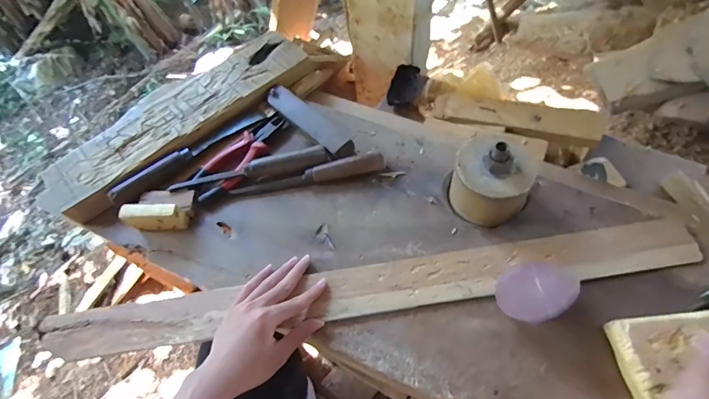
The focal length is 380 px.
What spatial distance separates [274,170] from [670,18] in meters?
1.935

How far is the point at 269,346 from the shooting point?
430 mm

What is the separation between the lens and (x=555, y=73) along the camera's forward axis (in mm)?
1820

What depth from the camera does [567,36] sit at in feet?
5.971

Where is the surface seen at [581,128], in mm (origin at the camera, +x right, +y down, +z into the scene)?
(374, -117, 619)

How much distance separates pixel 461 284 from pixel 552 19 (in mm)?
2161

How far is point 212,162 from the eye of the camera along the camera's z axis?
630 mm

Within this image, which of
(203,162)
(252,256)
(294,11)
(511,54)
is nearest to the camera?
(252,256)

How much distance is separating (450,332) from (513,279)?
0.330 feet

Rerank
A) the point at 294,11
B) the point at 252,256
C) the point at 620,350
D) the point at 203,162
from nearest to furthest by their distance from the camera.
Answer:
the point at 620,350 < the point at 252,256 < the point at 203,162 < the point at 294,11

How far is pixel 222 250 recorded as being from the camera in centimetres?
55.8

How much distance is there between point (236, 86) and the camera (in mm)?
677

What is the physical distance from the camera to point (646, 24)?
66.75 inches

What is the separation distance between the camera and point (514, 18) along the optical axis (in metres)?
2.291

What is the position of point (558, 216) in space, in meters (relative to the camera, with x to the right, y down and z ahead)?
(0.278, 0.024, 0.513)

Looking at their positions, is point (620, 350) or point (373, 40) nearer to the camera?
point (620, 350)

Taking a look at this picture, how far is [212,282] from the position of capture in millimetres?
532

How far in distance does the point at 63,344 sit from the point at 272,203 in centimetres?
31.7

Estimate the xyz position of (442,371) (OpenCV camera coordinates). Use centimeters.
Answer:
(10.1, 19.8, 43.6)

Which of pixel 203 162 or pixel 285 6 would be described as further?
pixel 285 6

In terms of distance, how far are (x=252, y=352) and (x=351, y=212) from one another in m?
0.230

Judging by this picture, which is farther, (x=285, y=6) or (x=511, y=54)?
(x=511, y=54)

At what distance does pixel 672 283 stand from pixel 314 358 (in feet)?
3.089
